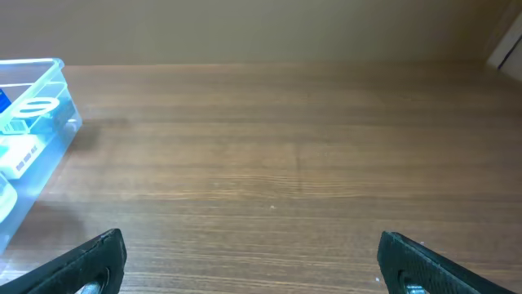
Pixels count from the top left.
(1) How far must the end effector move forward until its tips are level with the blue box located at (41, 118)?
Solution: 22.5 centimeters
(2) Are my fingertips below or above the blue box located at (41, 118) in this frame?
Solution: below
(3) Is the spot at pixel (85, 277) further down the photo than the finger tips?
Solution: yes
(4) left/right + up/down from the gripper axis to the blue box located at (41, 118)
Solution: 26.2 centimeters left, 3.0 centimeters down
